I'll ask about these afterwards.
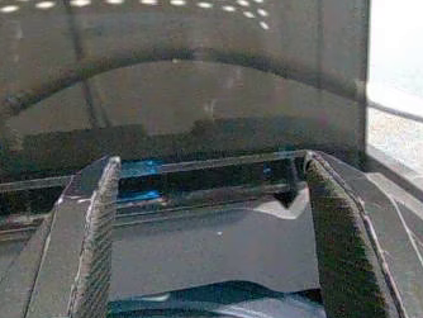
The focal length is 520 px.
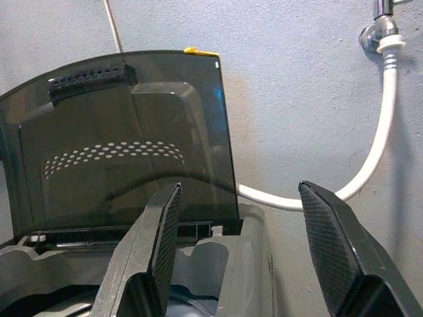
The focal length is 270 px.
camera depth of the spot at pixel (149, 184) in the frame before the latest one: 37.4 centimeters
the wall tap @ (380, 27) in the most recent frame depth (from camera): 43.3 centimeters
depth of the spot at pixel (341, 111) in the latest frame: 49.6 centimeters
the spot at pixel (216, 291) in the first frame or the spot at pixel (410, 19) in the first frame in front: The spot at pixel (216, 291) in the first frame
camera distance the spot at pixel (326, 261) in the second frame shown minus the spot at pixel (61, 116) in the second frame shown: -36.5 centimeters
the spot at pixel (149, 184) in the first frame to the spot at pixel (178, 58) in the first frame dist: 9.2 centimeters
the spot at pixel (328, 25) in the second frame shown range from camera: 48.6 centimeters
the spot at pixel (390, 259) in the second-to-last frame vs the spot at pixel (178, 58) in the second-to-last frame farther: The spot at pixel (178, 58) in the second-to-last frame
